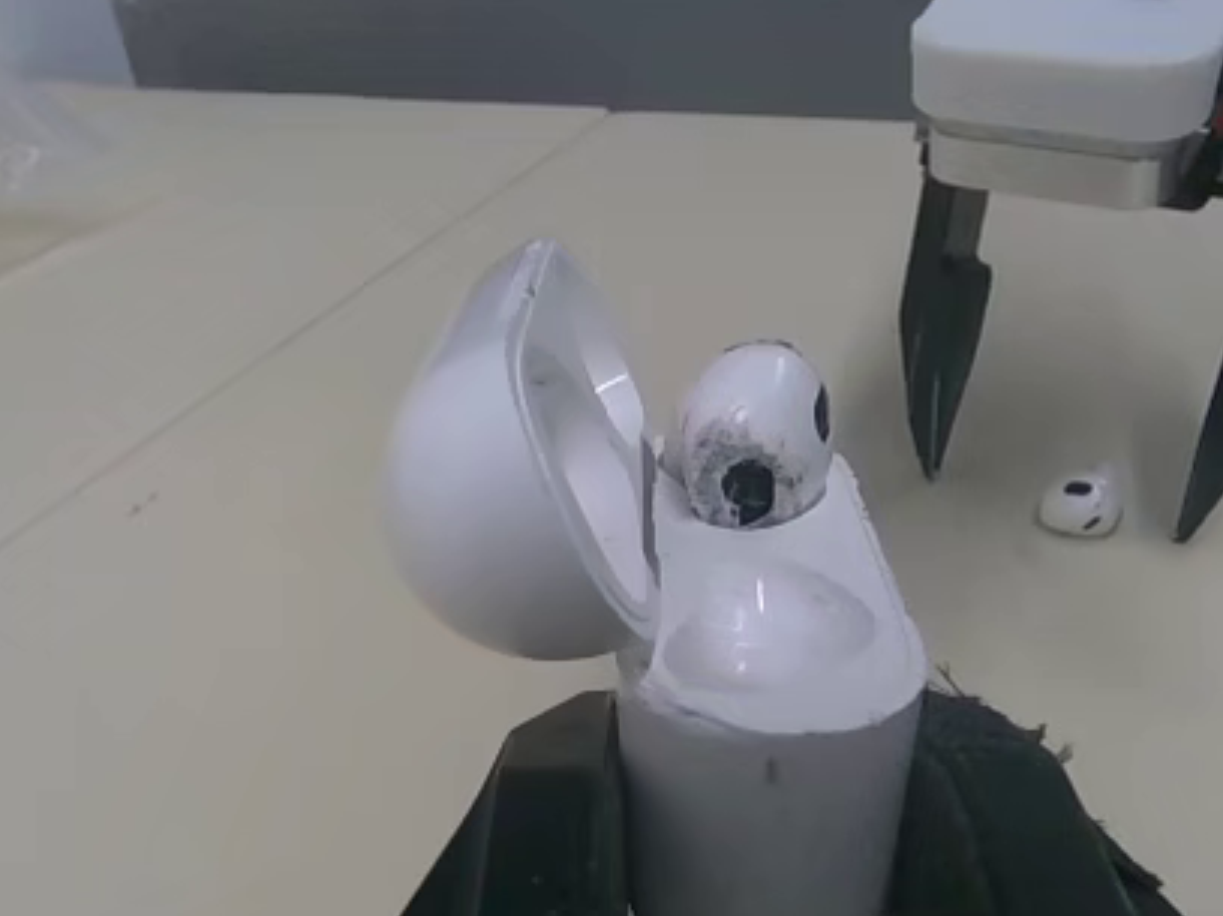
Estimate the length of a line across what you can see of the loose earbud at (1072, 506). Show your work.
Physical span ≈ 1.8 cm
Opposite edges: (1038, 506), (1119, 506)
Span in pixels = 1119 - 1038 = 81 px
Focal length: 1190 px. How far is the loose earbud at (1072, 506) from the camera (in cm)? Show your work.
Depth = focal length * physical span / span in pixels = 1190 * 1.8 / 81 = 26.4 cm
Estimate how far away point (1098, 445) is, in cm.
29.9
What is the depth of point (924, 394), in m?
0.277
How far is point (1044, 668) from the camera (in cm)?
23.7
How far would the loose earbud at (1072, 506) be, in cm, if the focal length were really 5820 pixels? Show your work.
Depth = focal length * physical span / span in pixels = 5820 * 1.8 / 81 = 129.3 cm
